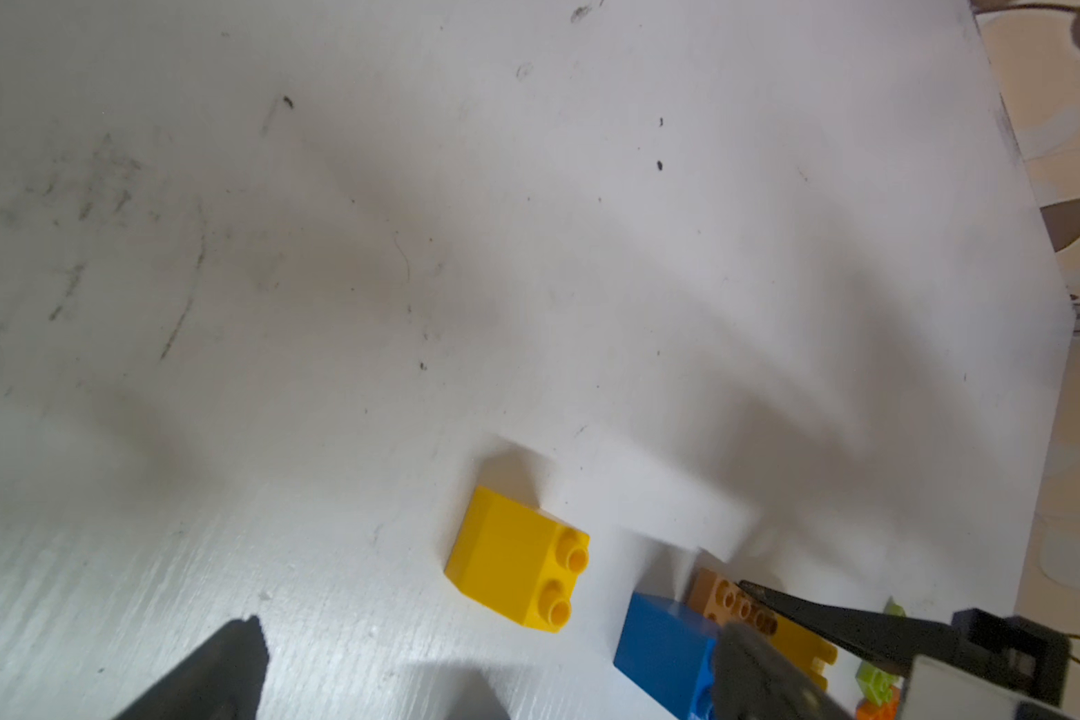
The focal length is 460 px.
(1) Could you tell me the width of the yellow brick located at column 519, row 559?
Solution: 1.6 in
